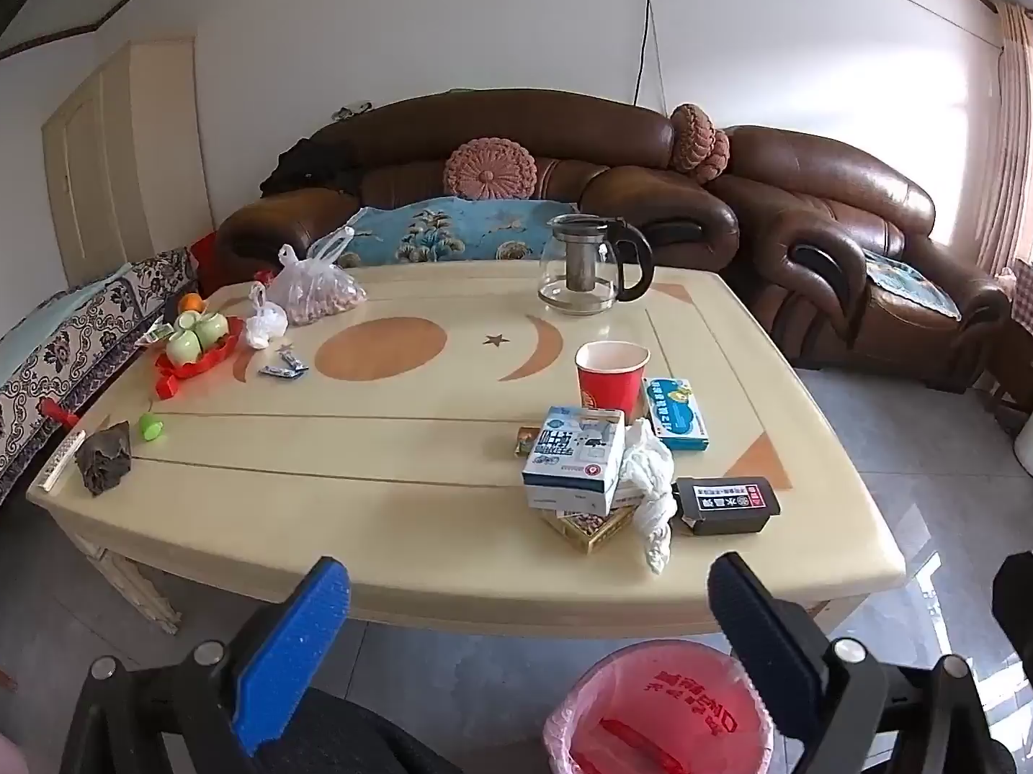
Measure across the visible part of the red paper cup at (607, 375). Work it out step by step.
Actual size ≈ 7.1 cm
Opposite edges: (575, 367), (641, 384)
Size in the image = √((641 − 575)² + (384 − 367)²) = 68 px
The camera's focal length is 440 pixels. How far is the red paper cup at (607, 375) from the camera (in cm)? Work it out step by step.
Depth = focal length × actual size ÷ size in the image = 440 × 7.1 ÷ 68 = 45.9 cm
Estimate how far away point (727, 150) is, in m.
1.49
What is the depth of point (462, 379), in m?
0.56
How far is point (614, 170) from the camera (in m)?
1.48
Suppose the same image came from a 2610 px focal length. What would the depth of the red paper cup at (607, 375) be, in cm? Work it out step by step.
Depth = focal length × actual size ÷ size in the image = 2610 × 7.1 ÷ 68 = 272.5 cm
